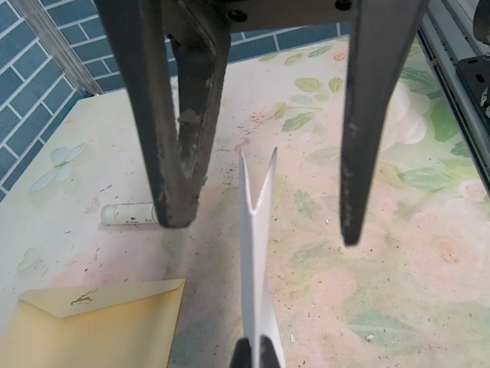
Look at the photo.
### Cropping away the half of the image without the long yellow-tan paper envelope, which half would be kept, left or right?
left

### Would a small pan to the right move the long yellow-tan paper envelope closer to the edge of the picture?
yes

